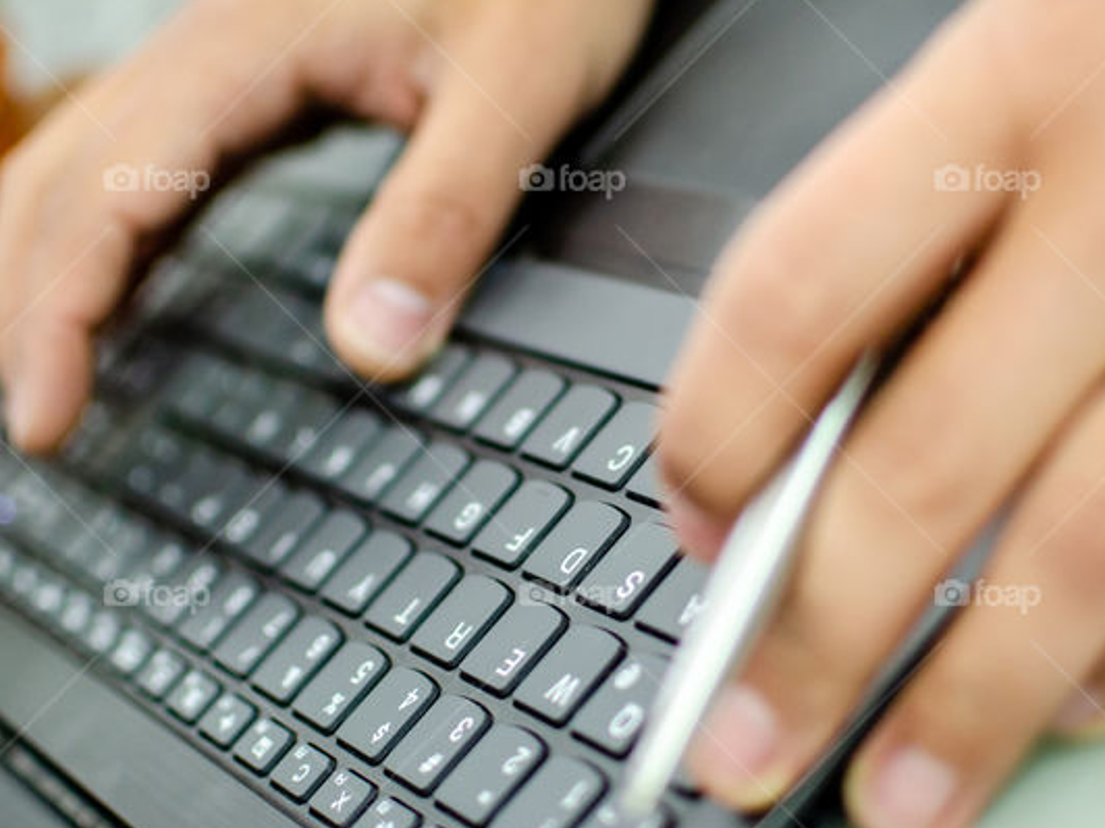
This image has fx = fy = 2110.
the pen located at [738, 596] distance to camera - 28.9 centimeters
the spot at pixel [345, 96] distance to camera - 50.1 centimeters
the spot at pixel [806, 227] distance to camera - 30.2 centimeters
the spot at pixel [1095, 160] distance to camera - 29.7 centimeters
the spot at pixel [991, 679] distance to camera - 29.3 centimeters
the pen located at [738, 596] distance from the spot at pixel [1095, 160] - 7.9 centimeters
